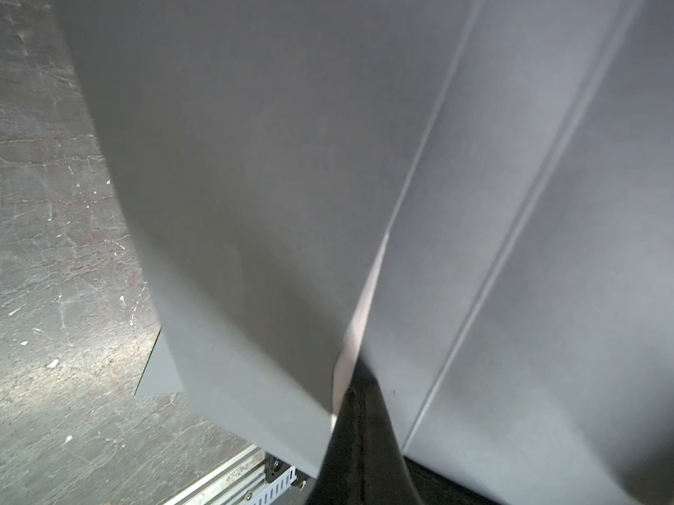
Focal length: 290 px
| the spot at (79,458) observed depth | 31 cm |
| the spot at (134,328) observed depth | 32 cm |
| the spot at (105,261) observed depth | 29 cm |
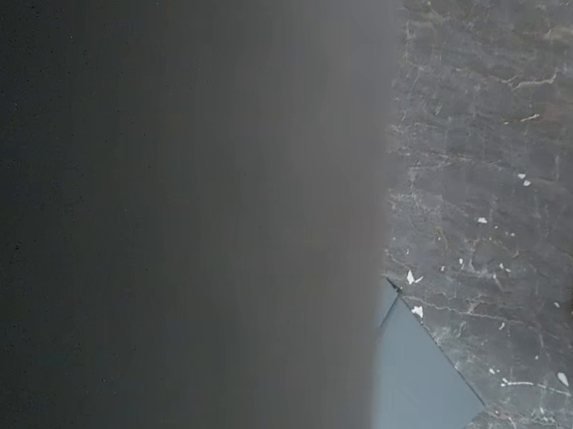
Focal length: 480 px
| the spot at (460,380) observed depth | 33 cm |
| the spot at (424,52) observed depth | 44 cm |
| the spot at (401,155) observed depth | 40 cm |
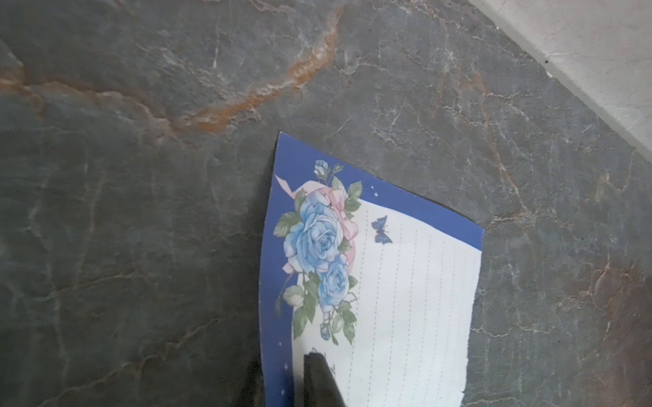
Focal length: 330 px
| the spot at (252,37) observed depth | 10 cm |
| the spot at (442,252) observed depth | 15 cm |
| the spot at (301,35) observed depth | 12 cm |
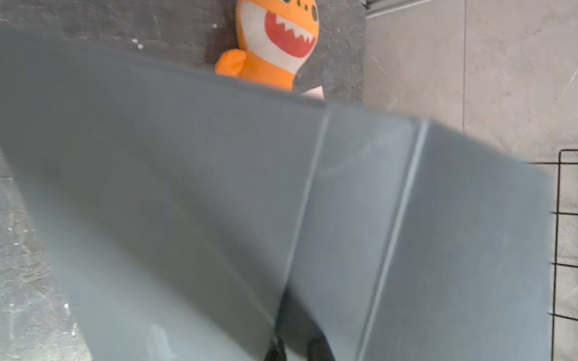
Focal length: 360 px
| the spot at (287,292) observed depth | 10 cm |
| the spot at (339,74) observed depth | 66 cm |
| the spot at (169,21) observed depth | 40 cm |
